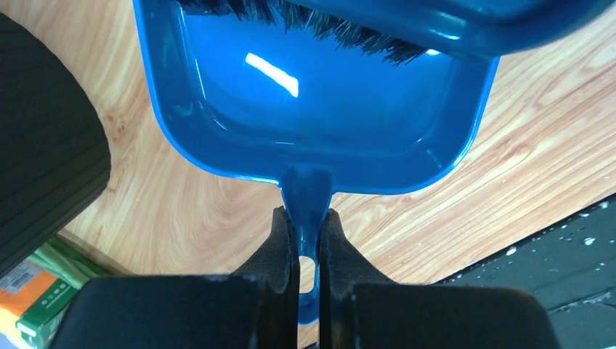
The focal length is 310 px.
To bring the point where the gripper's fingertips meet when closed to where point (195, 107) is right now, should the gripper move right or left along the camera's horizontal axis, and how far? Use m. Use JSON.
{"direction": "left", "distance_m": 0.048}

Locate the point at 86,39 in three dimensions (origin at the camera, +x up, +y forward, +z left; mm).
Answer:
(95, 213, 156)

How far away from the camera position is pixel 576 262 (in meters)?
0.209

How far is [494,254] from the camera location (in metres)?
0.225

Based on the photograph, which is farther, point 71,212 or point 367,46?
point 71,212

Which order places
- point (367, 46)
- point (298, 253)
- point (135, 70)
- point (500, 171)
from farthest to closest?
point (135, 70), point (500, 171), point (367, 46), point (298, 253)

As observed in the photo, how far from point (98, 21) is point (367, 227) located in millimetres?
233

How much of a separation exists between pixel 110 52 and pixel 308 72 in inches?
6.78

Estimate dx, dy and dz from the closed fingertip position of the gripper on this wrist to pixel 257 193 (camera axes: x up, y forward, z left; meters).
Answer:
(0.005, 0.099, 0.043)

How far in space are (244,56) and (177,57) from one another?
2.5 cm

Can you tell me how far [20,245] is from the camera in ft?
0.638

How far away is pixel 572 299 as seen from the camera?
0.222 m

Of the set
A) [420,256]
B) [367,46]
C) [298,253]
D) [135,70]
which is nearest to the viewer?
[298,253]

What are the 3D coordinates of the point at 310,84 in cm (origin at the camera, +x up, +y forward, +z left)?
(3.7, 12.5, 0.1)

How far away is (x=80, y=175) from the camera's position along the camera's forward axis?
0.234m

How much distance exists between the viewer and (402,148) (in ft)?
0.429

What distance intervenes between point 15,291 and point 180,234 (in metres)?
0.216

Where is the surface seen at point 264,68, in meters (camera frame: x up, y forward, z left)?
(0.043, 0.125, 0.020)

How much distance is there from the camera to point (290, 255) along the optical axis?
3.47 inches

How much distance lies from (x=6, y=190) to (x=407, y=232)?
0.261 meters

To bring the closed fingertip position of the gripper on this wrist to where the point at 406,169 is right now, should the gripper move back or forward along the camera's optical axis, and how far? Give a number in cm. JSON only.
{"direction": "back", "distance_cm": 2.5}

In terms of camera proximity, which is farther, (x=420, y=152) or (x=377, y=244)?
(x=377, y=244)

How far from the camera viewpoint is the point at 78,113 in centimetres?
23.8

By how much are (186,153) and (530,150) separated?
185 mm

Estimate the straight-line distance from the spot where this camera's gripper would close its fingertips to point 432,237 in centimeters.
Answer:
12.2

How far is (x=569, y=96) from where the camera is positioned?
0.531ft

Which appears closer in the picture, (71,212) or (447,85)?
(447,85)
